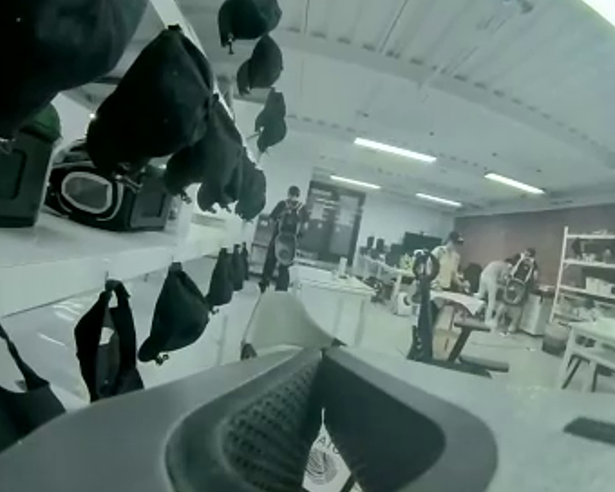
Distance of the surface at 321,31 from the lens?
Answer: 190.1 cm
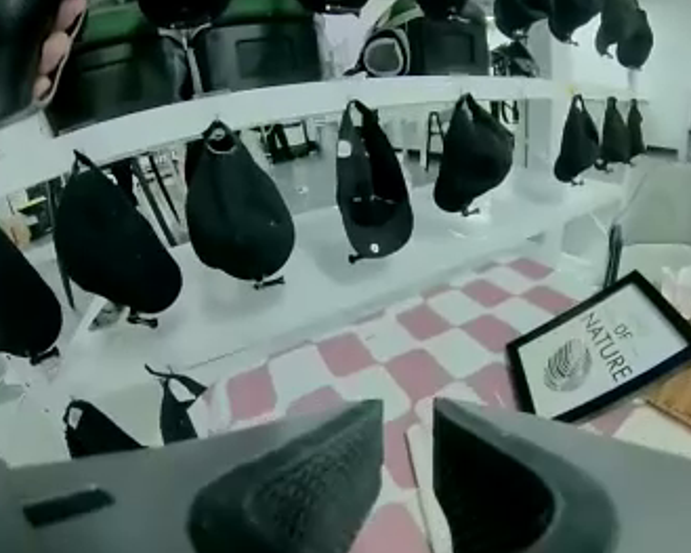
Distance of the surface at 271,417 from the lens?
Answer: 39.7 cm
